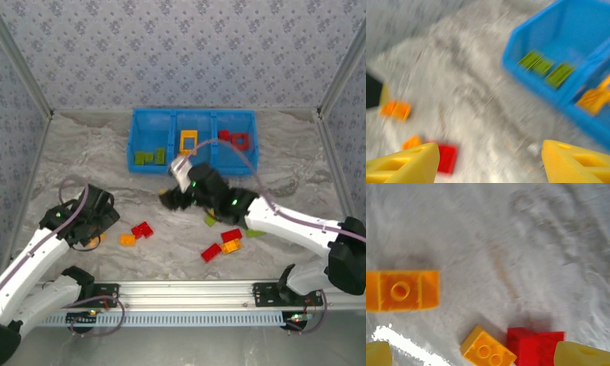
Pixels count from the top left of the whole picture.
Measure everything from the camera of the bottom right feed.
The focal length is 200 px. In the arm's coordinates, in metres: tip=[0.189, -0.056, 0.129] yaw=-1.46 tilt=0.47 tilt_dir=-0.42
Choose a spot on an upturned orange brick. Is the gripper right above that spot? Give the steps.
Upturned orange brick: pixel (400, 290)
Where the gripper would land: (444, 305)
Offset right in the image ≈ -0.038 m
Offset up in the image ≈ 0.020 m
Image right, in the arm's axes = (cos(yaw), sin(yaw)) = (cos(-1.46), sin(-1.46)) = (0.111, -0.994)
Image up, in the arm's axes = (-sin(yaw), cos(yaw)) = (0.994, 0.111)
Move = offset right × image right + offset up × image up = -0.038 × (0.111, -0.994) + 0.020 × (0.994, 0.111) = (0.016, 0.040) m
New position = tip + move = (0.189, -0.056) + (0.016, 0.040) = (0.205, -0.016) m
Length of the move = √(0.016² + 0.040²) = 0.043 m
Lined up (within 0.02 m)? 0.043 ≥ 0.02, so no
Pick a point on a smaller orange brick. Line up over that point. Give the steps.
Smaller orange brick: pixel (488, 346)
Where the gripper would land: (444, 305)
Offset right in the image ≈ 0.041 m
Offset up in the image ≈ -0.039 m
Image right, in the arm's axes = (cos(yaw), sin(yaw)) = (cos(-1.46), sin(-1.46)) = (0.111, -0.994)
Image up, in the arm's axes = (-sin(yaw), cos(yaw)) = (0.994, 0.111)
Move = offset right × image right + offset up × image up = 0.041 × (0.111, -0.994) + (-0.039) × (0.994, 0.111) = (-0.034, -0.045) m
New position = tip + move = (0.189, -0.056) + (-0.034, -0.045) = (0.155, -0.101) m
Length of the move = √((-0.034)² + (-0.045)²) = 0.056 m
Lined up already (within 0.02 m)? 0.056 ≥ 0.02, so no
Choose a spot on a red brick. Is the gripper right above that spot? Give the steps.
Red brick: pixel (535, 348)
Where the gripper would land: (444, 305)
Offset right in the image ≈ 0.086 m
Offset up in the image ≈ -0.042 m
Image right, in the arm's axes = (cos(yaw), sin(yaw)) = (cos(-1.46), sin(-1.46)) = (0.111, -0.994)
Image up, in the arm's axes = (-sin(yaw), cos(yaw)) = (0.994, 0.111)
Move = offset right × image right + offset up × image up = 0.086 × (0.111, -0.994) + (-0.042) × (0.994, 0.111) = (-0.032, -0.090) m
New position = tip + move = (0.189, -0.056) + (-0.032, -0.090) = (0.157, -0.146) m
Length of the move = √((-0.032)² + (-0.090)²) = 0.096 m
Lined up (within 0.02 m)? 0.096 ≥ 0.02, so no
